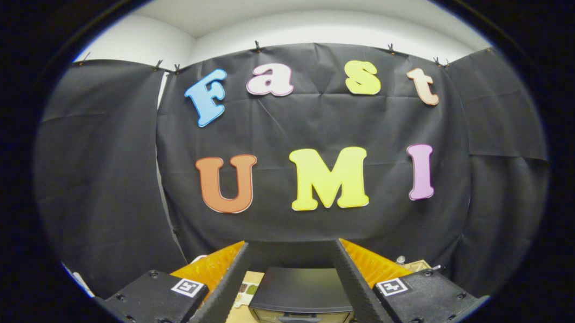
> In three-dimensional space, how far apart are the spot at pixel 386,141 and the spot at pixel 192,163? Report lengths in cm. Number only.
94.1
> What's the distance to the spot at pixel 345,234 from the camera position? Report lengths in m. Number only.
0.681
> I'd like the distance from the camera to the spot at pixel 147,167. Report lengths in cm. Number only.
74.8
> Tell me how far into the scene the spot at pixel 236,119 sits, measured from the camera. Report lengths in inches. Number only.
30.7
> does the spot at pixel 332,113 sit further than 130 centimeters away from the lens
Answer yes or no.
No
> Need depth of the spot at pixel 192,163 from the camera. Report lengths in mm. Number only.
791
